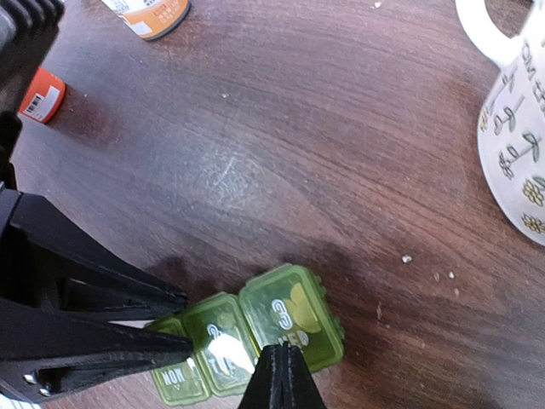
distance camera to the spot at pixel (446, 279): 11 cm.
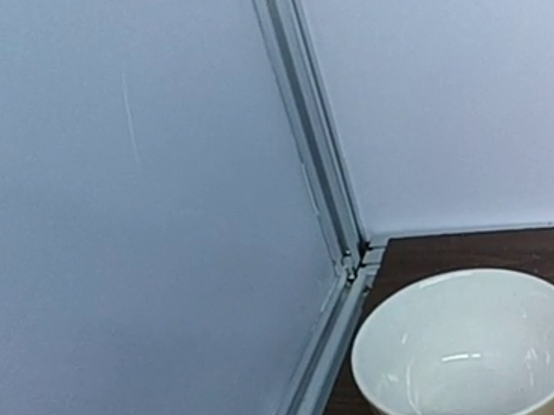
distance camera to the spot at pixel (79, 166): 24 cm.
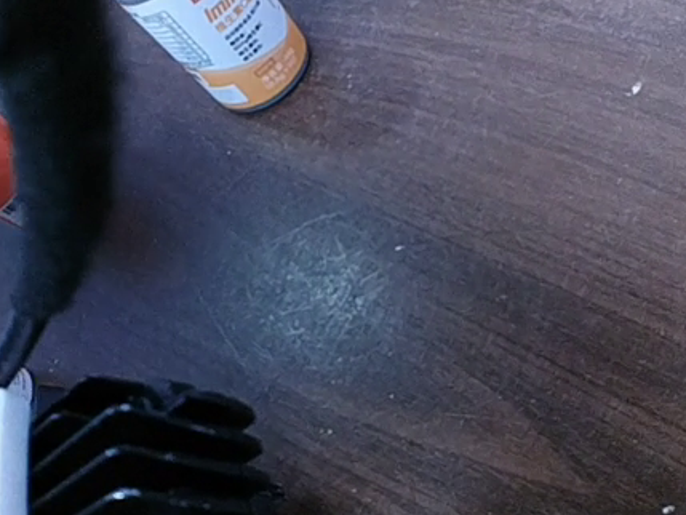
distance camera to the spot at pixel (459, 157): 20 cm.
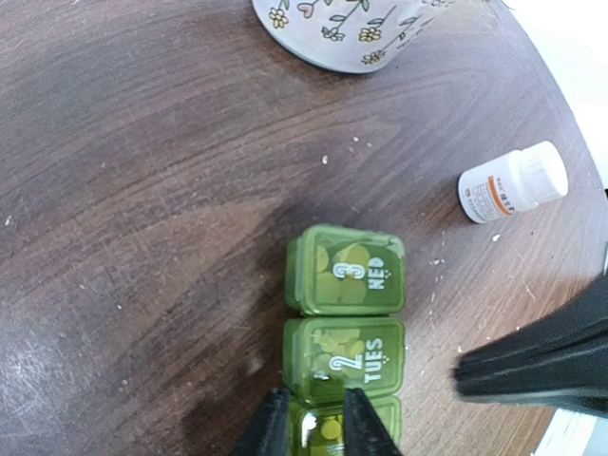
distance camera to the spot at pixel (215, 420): 10 cm.
